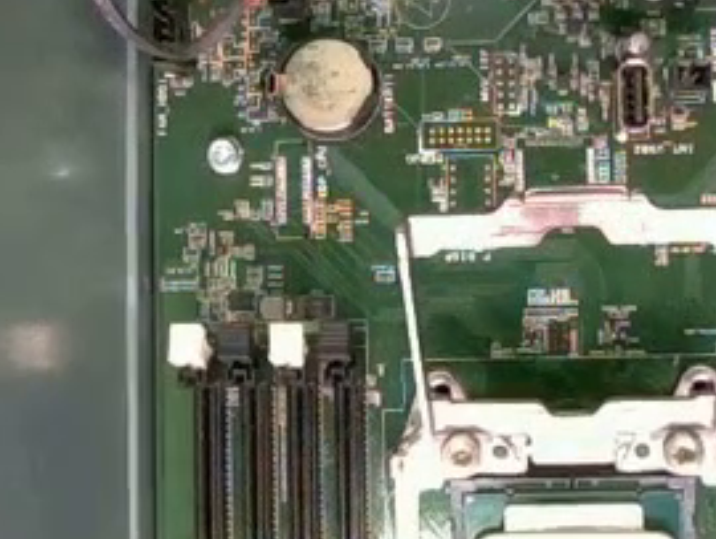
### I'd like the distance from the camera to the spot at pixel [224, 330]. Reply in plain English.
The spot at pixel [224, 330] lies at roughly 218 mm from the camera.

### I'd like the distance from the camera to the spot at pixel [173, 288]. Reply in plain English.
The spot at pixel [173, 288] lies at roughly 238 mm from the camera.

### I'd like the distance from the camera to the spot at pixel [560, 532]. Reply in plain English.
The spot at pixel [560, 532] lies at roughly 216 mm from the camera.

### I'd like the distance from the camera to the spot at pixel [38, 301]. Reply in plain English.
The spot at pixel [38, 301] lies at roughly 194 mm from the camera.

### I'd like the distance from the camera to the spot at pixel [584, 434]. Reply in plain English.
The spot at pixel [584, 434] lies at roughly 215 mm from the camera.

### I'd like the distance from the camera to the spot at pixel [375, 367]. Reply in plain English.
The spot at pixel [375, 367] lies at roughly 230 mm from the camera.

